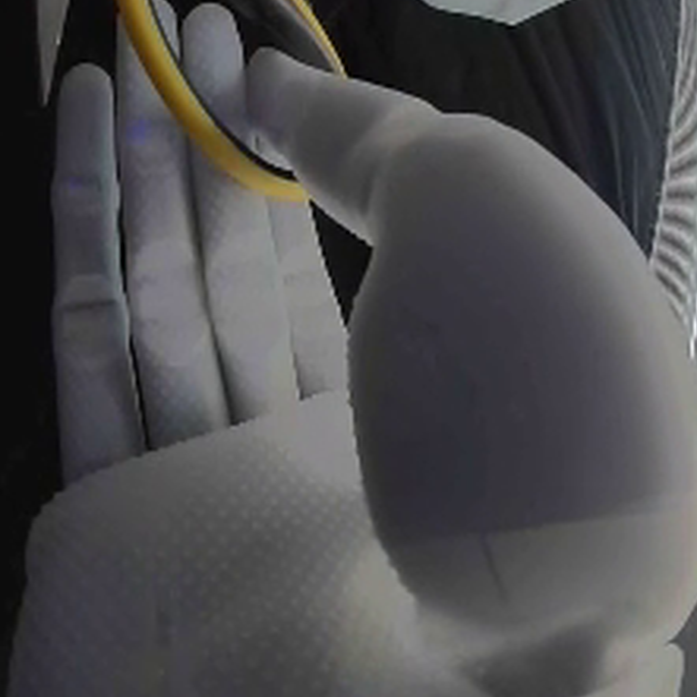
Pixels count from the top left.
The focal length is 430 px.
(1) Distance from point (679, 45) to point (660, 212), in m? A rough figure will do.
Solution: It comes to 1.1 metres.
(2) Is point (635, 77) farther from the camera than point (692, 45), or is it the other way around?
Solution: That's point (692, 45).
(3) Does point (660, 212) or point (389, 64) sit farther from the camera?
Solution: Looks like point (660, 212).
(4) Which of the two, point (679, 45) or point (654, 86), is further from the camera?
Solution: Point (679, 45) is farther.
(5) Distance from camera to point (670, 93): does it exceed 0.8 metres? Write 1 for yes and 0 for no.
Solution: 1
